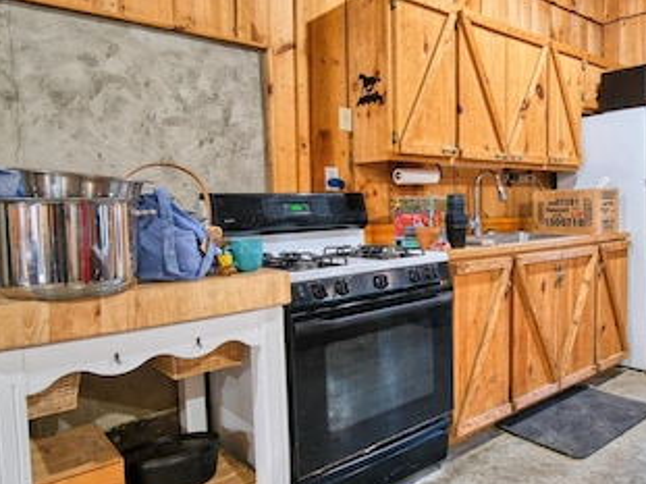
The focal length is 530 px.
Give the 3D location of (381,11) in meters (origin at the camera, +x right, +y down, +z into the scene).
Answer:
(0.30, -1.11, 2.55)

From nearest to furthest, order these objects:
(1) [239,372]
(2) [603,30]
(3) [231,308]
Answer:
1. (3) [231,308]
2. (1) [239,372]
3. (2) [603,30]

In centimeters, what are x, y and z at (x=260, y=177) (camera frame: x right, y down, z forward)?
(-26, -31, 266)

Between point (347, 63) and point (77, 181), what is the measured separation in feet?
5.12

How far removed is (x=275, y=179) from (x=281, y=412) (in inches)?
47.3

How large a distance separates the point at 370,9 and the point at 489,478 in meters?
2.29

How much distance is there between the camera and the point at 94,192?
1618mm

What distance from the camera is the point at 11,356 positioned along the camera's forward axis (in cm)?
146

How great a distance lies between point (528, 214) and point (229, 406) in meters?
2.63

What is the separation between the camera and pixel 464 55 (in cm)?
281

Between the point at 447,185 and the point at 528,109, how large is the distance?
71 cm

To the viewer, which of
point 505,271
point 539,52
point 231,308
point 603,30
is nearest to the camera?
point 231,308

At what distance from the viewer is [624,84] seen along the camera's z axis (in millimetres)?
3488

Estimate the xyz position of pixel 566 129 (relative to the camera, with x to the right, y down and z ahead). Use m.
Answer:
(1.71, -0.79, 3.44)

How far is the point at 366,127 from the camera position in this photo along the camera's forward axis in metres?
2.69

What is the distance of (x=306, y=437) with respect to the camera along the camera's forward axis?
77.1 inches

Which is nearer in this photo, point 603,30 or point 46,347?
point 46,347

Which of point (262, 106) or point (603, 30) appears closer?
point (262, 106)

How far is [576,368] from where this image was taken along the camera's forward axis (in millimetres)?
3060

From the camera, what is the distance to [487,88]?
292 cm

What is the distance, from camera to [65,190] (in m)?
1.58

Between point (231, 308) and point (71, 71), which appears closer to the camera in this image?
point (231, 308)

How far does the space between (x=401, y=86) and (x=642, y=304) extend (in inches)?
91.6
